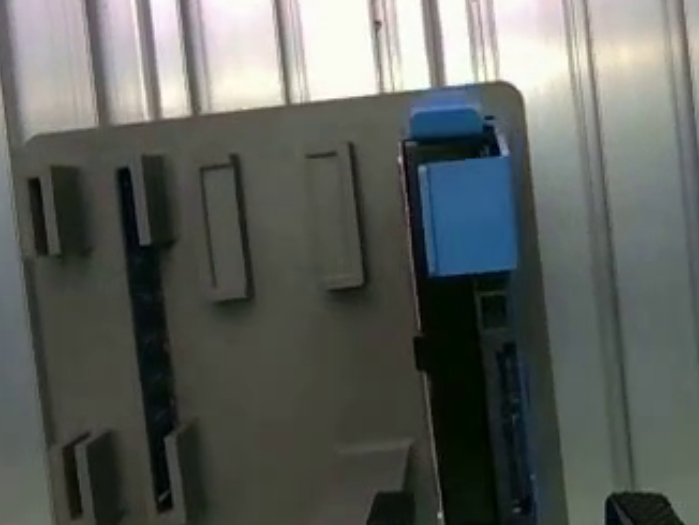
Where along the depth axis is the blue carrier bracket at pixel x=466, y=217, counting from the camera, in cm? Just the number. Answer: 19.3
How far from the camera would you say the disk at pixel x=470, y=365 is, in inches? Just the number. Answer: 7.9
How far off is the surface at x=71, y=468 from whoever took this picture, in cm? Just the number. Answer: 35.8
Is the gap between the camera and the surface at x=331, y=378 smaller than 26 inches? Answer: yes
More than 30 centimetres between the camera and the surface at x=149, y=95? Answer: yes
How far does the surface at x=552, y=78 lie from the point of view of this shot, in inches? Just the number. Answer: 13.5
